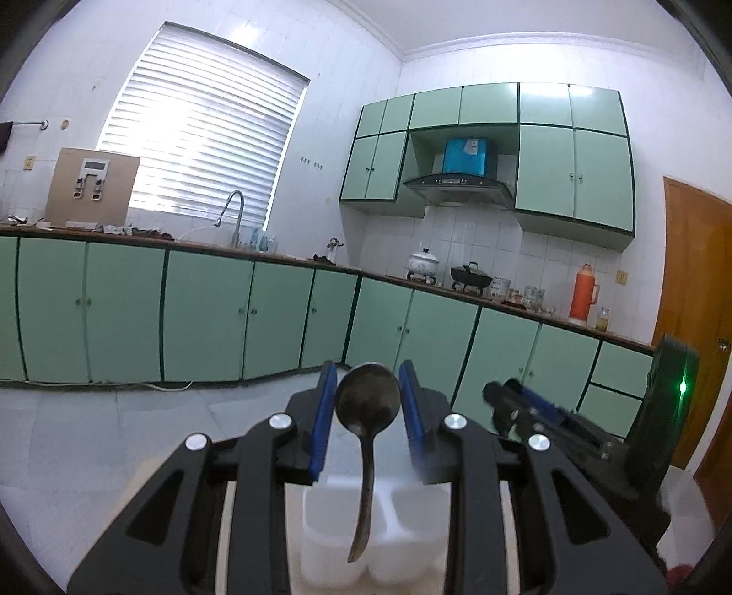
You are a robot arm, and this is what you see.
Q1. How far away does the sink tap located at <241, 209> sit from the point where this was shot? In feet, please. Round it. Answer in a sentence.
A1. I'd estimate 5 ft.

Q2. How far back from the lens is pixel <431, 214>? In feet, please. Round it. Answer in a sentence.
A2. That's 8 ft.

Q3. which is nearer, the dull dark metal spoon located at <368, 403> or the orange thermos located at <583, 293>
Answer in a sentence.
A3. The dull dark metal spoon is closest.

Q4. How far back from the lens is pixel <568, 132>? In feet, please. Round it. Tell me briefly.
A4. Somewhere near 4 ft.

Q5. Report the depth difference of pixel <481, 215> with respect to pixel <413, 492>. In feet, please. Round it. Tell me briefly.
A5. By about 6 ft.

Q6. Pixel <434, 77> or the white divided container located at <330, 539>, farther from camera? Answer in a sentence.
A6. It's pixel <434, 77>.

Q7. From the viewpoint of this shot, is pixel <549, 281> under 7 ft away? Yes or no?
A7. yes

